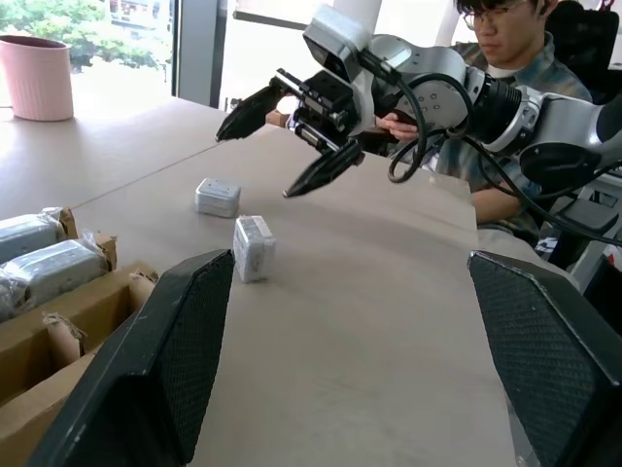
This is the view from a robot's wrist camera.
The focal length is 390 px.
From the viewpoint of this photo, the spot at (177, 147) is 0.53 m away.
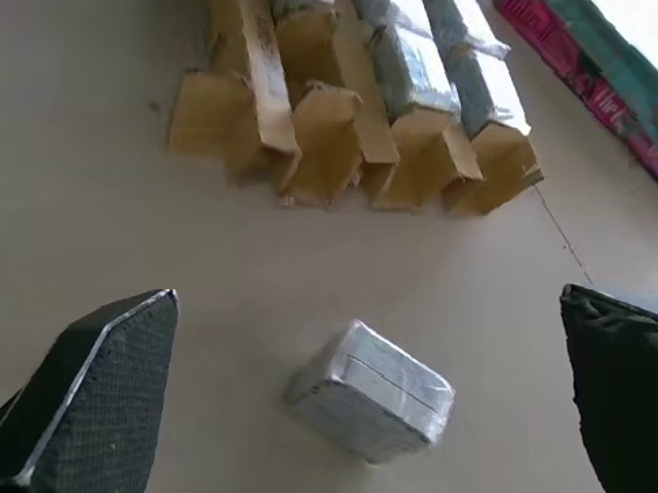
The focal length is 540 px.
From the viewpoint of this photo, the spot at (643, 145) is 0.38 m away.
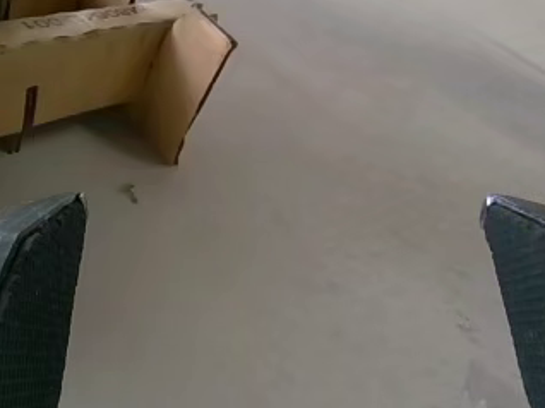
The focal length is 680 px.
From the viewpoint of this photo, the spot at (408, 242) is 0.23 m away.
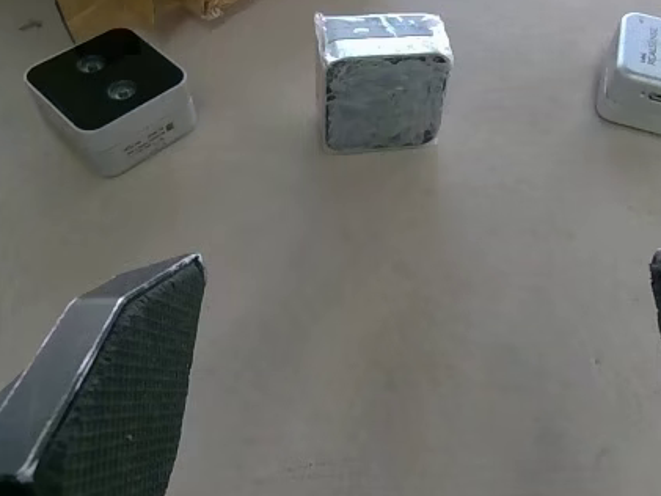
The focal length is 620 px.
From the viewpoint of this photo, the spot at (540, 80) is 0.24 m away.
